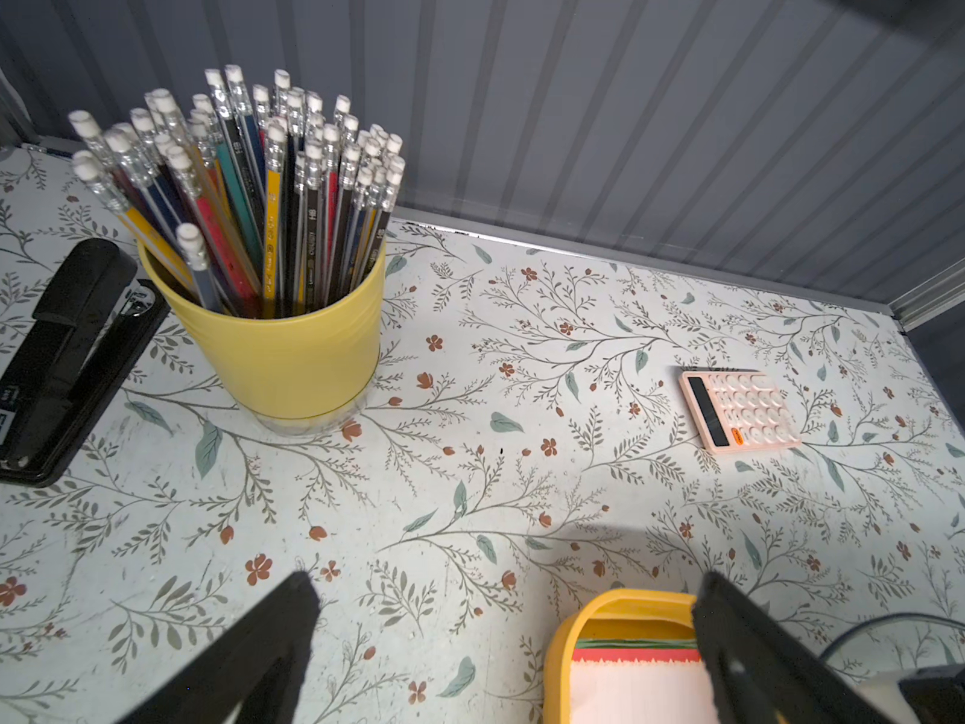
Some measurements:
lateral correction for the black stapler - Left.
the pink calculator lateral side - Right.
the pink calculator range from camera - 42.7 cm.
